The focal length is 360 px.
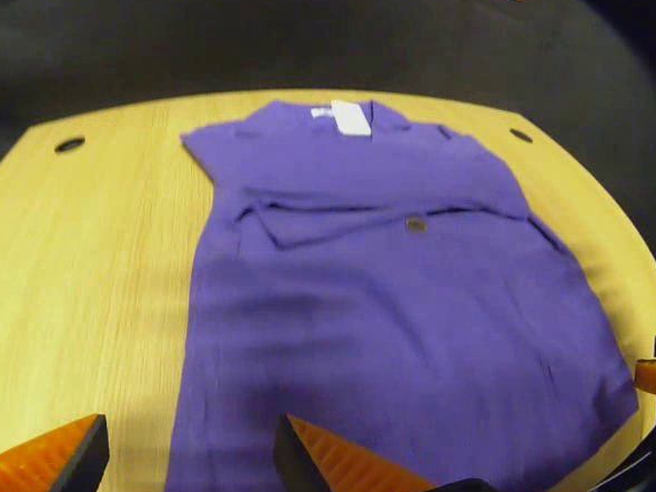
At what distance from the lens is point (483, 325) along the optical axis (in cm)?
27.9

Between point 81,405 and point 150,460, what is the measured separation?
71 millimetres

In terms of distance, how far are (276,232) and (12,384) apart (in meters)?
0.276

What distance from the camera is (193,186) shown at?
0.393m

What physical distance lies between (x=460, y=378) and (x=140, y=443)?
23.1 centimetres

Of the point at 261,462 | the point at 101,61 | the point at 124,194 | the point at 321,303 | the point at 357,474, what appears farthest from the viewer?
the point at 101,61

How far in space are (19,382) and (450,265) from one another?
39.4cm

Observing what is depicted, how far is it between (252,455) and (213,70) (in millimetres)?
673

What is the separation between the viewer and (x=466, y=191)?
17.12 inches

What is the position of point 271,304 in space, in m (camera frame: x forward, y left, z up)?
(0.262, 0.042, -0.050)

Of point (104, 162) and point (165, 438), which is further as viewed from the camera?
point (104, 162)

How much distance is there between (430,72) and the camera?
674mm

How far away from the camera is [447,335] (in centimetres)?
26.6

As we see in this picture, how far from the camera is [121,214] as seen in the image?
342 mm

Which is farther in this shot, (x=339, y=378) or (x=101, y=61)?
(x=101, y=61)

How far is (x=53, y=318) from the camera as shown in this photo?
229mm

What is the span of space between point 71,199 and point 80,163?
0.363 feet

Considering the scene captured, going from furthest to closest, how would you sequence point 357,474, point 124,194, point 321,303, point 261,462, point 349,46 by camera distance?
point 349,46
point 124,194
point 321,303
point 261,462
point 357,474

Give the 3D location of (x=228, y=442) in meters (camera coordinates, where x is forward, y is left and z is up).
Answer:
(0.181, 0.051, -0.136)

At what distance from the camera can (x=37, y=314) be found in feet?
0.751

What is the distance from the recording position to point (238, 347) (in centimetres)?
23.3

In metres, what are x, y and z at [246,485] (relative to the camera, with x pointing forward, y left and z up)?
(0.162, 0.033, -0.159)

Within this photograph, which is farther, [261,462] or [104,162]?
[104,162]
